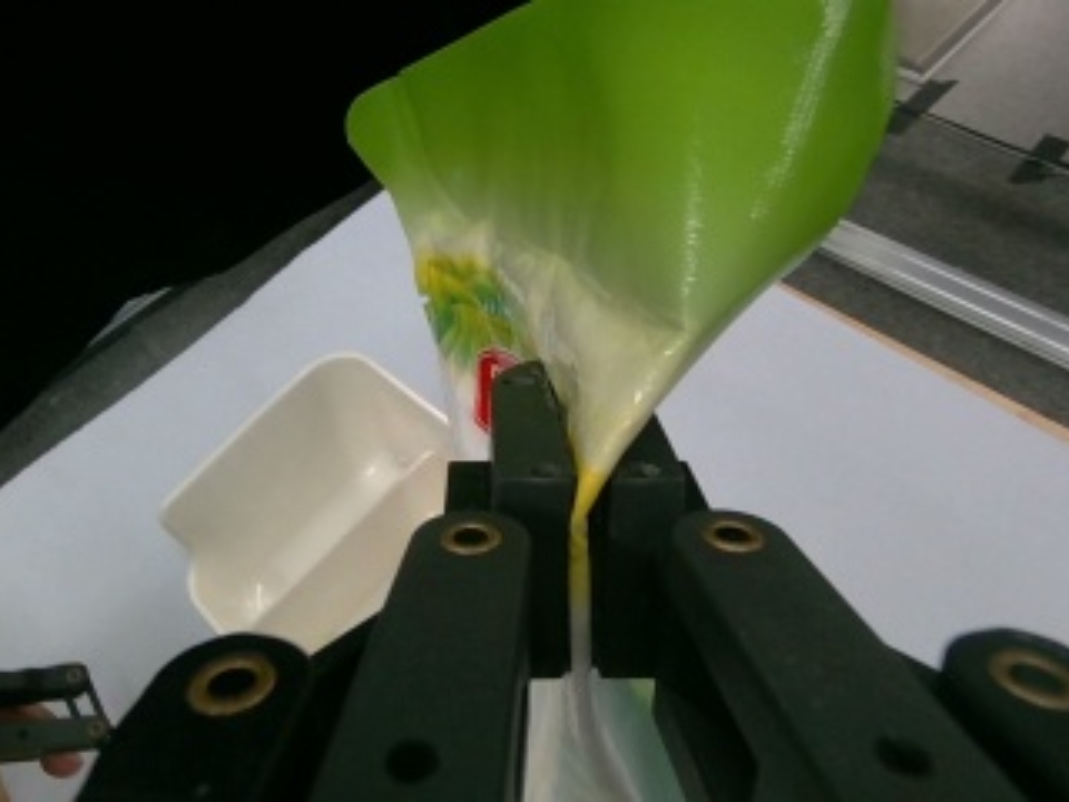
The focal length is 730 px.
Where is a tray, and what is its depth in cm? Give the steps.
Position in the image: (292, 502)
Opposite edges: (206, 620), (423, 403)
Size in the image = √((423 − 206)² + (620 − 403)²) = 307 px
Physical size ≈ 14.8 cm
Distance = focal length × physical size ÷ size in the image = 730 × 14.8 ÷ 307 = 35.2 cm
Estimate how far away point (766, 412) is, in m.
0.41
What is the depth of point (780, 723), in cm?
5.2
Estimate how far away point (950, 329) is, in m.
1.22
